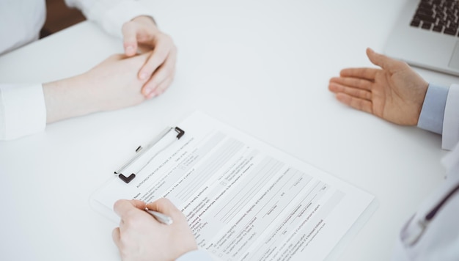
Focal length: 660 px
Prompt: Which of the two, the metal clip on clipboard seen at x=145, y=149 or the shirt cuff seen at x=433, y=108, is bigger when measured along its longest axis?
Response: The metal clip on clipboard.

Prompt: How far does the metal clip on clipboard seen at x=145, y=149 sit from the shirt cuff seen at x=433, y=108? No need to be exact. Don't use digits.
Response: Forty-six centimetres.

